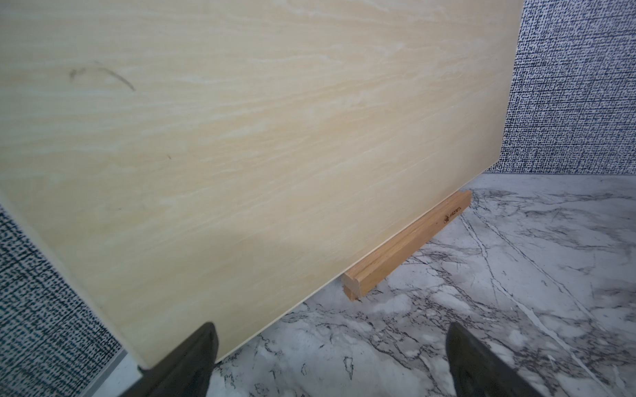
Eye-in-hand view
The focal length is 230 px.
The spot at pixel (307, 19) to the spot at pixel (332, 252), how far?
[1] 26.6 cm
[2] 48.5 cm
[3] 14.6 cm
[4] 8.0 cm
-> 3
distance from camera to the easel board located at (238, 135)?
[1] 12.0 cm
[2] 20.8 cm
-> 1
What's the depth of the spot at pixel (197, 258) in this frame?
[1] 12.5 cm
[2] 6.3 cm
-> 1
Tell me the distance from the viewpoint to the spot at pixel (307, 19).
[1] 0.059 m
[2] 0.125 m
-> 2
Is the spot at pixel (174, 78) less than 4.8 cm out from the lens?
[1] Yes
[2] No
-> 2
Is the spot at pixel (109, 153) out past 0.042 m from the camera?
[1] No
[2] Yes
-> 2
